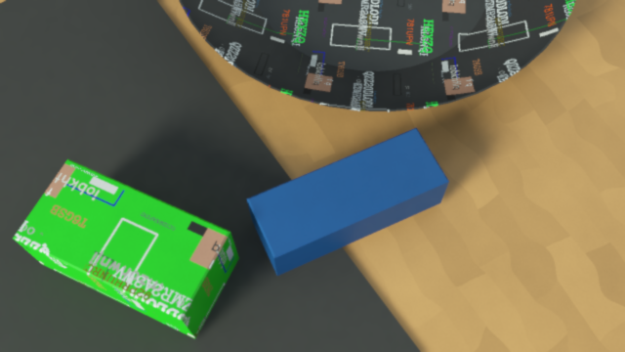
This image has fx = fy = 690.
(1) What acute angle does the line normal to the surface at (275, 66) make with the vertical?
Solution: 34 degrees.
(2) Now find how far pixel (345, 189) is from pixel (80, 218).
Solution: 114 mm.
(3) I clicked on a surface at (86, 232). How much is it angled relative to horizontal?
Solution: 0 degrees.
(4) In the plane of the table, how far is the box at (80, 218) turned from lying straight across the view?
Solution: 25 degrees.
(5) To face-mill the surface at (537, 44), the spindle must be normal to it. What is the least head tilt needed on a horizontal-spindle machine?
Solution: 49 degrees.
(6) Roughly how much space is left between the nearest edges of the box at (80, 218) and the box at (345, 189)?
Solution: 13 mm.
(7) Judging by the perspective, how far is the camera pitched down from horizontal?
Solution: 64 degrees.
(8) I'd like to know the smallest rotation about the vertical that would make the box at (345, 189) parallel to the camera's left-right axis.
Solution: 25 degrees.
